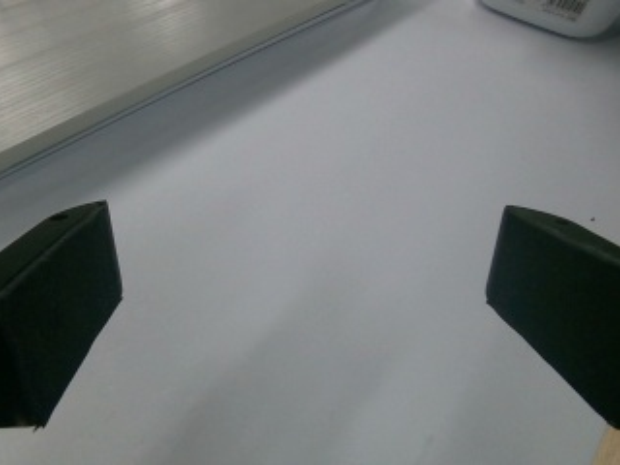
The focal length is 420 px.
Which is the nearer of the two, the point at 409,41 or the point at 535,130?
the point at 535,130

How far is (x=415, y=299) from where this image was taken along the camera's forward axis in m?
0.183

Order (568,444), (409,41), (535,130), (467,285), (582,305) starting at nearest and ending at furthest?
(582,305)
(568,444)
(467,285)
(535,130)
(409,41)

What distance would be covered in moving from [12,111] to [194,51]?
10.9 cm

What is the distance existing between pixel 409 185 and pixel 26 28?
0.845 feet

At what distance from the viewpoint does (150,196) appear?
0.199 m

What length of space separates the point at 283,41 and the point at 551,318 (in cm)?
27.6

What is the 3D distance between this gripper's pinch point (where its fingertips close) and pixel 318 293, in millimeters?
71

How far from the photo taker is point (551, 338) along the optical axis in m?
0.085

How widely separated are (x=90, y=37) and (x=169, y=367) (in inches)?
8.62

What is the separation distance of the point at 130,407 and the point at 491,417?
128mm

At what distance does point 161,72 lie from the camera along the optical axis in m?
0.239

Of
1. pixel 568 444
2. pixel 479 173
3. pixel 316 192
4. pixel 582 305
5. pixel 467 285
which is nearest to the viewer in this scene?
pixel 582 305

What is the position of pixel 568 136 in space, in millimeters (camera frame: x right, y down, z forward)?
(158, -59, 271)

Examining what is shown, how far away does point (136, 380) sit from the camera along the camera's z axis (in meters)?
0.146

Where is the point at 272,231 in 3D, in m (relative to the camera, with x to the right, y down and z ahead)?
(-0.018, 0.000, 0.196)

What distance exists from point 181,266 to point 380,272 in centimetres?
8.8

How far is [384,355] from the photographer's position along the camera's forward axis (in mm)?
166

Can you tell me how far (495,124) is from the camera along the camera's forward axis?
269 millimetres

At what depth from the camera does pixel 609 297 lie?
74 millimetres

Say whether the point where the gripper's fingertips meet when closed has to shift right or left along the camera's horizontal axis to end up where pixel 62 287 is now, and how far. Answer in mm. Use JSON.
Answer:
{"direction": "left", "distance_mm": 45}

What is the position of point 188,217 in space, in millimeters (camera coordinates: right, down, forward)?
(-57, -7, 195)

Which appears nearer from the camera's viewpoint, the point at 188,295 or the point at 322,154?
the point at 188,295

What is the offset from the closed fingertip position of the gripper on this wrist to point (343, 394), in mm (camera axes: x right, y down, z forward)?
(12, 57, 42)

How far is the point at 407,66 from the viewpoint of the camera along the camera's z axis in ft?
0.989

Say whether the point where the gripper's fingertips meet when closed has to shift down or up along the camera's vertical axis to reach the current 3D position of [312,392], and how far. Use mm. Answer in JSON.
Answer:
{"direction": "down", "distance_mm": 56}

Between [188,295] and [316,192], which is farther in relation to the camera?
[316,192]
